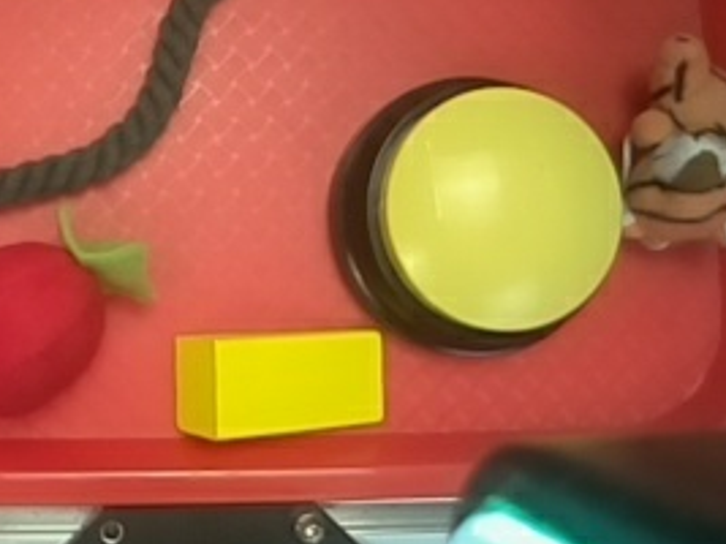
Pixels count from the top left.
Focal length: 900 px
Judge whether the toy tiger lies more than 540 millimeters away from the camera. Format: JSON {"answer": false}
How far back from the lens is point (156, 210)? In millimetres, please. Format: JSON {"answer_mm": 281}
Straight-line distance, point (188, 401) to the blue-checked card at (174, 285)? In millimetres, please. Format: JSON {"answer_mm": null}
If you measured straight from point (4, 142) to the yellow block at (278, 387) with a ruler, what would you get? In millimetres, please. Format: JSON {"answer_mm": 116}
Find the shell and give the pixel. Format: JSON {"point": null}
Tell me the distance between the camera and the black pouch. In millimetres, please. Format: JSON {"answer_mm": null}
